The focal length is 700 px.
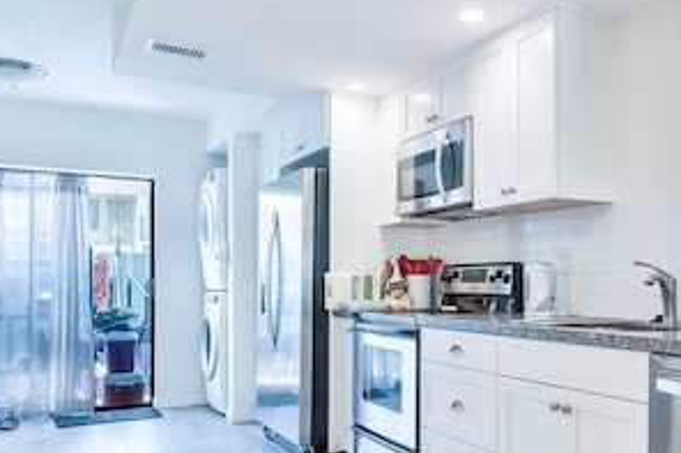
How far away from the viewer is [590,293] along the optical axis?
2.99 metres

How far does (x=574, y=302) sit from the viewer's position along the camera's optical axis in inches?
121

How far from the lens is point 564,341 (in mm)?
2273

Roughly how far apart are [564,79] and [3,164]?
15.8ft

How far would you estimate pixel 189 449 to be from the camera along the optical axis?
15.7 feet

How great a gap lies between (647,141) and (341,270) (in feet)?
7.01

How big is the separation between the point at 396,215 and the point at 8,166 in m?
3.44

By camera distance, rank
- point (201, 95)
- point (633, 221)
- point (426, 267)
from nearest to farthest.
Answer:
point (633, 221) < point (426, 267) < point (201, 95)

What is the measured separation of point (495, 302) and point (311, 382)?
4.28 feet

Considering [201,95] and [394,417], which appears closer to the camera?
[394,417]

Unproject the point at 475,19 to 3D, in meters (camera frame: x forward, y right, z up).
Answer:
(3.10, 0.61, 0.94)

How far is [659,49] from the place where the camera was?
8.82ft

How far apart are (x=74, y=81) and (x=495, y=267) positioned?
3.53 m

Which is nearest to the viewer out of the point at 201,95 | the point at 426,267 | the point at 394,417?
the point at 394,417

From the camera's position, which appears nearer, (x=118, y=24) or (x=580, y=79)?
(x=580, y=79)

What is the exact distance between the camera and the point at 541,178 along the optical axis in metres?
2.86

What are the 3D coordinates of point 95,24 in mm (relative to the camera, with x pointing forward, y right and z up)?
(4246, -1308, 1129)

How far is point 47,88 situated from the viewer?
5.78 m

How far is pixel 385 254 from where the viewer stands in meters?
4.46

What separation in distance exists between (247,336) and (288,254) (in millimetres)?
1354

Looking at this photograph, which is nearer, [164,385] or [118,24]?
[118,24]

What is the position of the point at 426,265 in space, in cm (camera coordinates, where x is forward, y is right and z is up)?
(414, 53, -23)

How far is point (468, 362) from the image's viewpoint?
286 centimetres
